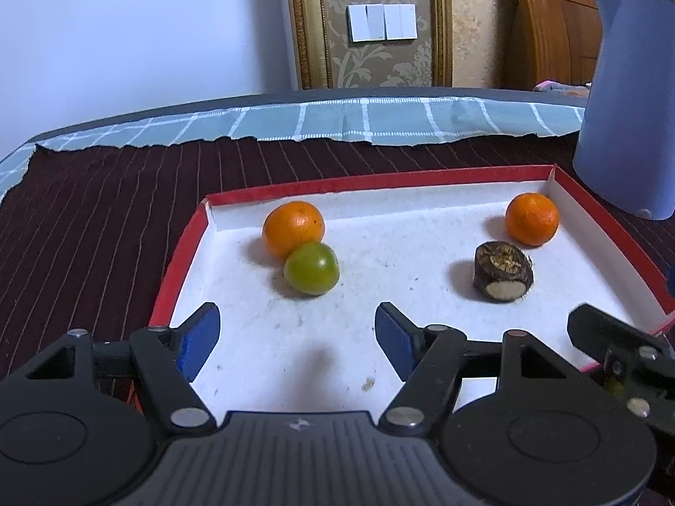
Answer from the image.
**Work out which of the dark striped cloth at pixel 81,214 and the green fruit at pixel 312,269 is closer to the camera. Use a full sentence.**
In this photo, of the dark striped cloth at pixel 81,214 and the green fruit at pixel 312,269, the one closer to the camera is the green fruit.

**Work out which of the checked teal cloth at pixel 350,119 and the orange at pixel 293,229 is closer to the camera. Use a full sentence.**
In this photo, of the checked teal cloth at pixel 350,119 and the orange at pixel 293,229, the one closer to the camera is the orange.

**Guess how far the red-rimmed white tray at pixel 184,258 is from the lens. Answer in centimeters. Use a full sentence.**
The depth of the red-rimmed white tray at pixel 184,258 is 23.6 centimeters.

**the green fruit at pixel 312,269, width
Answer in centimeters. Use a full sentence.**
The estimated width of the green fruit at pixel 312,269 is 3.4 centimeters.

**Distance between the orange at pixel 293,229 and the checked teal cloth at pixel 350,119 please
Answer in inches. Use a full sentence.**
The distance of the orange at pixel 293,229 from the checked teal cloth at pixel 350,119 is about 11.6 inches.

